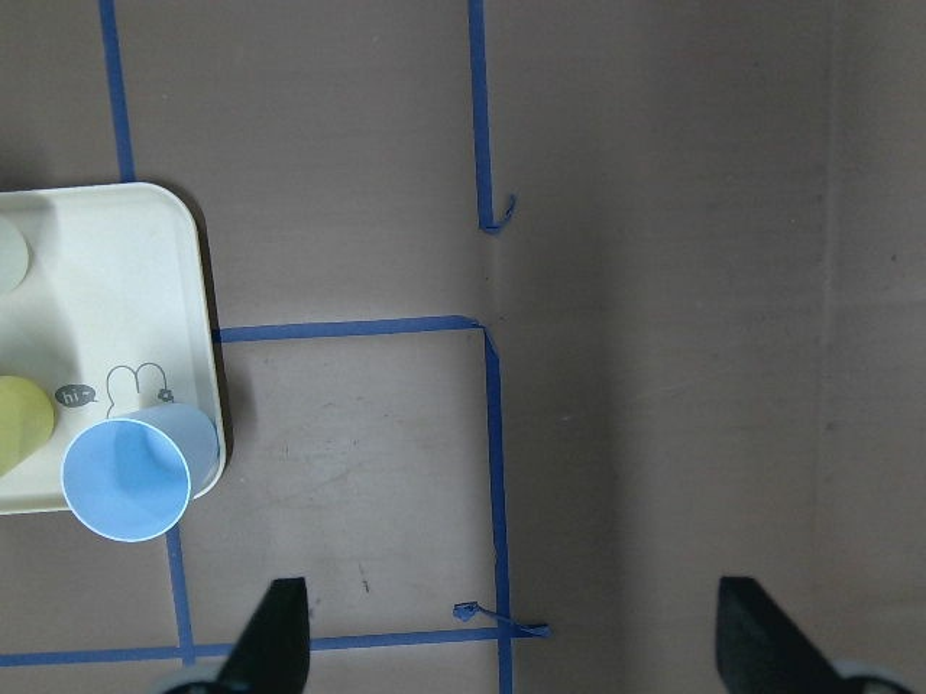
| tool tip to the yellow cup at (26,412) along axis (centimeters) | 27.5 |
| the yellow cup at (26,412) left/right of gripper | left |
